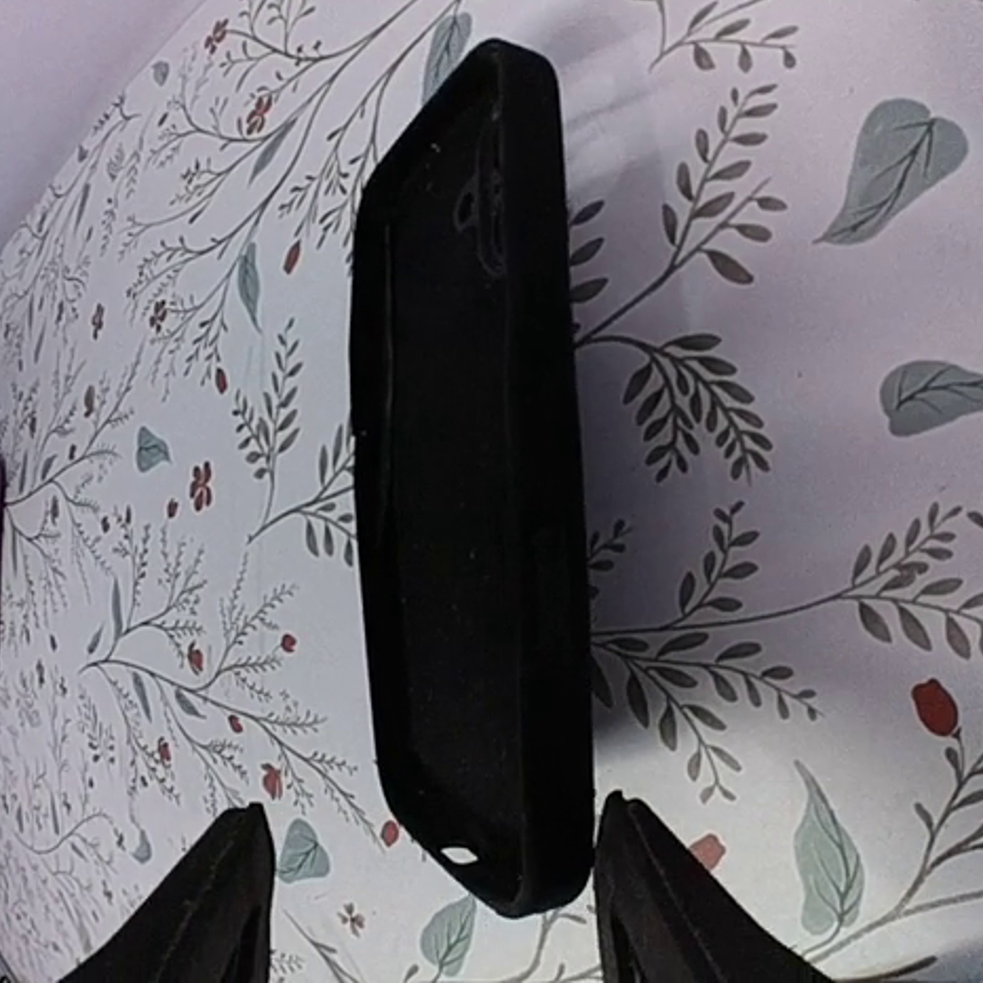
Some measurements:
[request] Estimate the camera's range to the black phone case at [467, 391]. [millimeters] Return JSON.
[reply] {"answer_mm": 131}
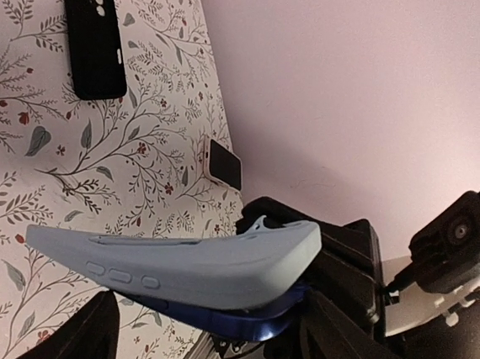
[request] Estimate the camera's range to the dark phone at [98, 77]. [millimeters] Return JSON.
[reply] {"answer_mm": 298}
